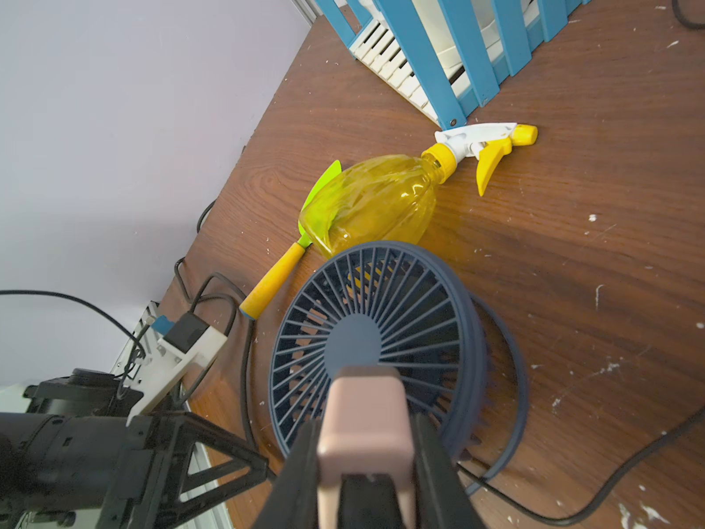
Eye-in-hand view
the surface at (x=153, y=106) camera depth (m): 0.543
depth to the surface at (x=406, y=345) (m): 0.145
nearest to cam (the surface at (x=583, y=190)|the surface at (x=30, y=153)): surface at (x=583, y=190)
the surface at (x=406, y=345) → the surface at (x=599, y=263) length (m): 0.139
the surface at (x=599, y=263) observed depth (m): 0.183
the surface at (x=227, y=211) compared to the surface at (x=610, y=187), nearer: surface at (x=610, y=187)
